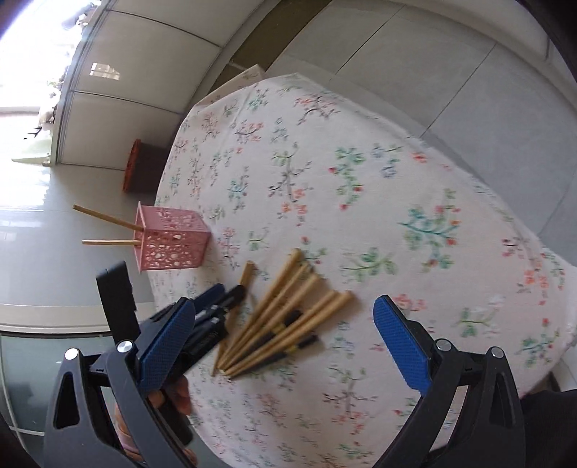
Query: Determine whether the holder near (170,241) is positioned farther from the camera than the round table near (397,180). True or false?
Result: True.
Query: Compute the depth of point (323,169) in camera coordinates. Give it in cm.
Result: 18.8
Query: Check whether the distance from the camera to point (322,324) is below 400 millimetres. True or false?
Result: True.
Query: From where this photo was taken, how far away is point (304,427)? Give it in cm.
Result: 18.7
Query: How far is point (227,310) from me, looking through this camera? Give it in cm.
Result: 21.4
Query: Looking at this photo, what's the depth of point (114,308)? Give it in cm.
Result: 12.4
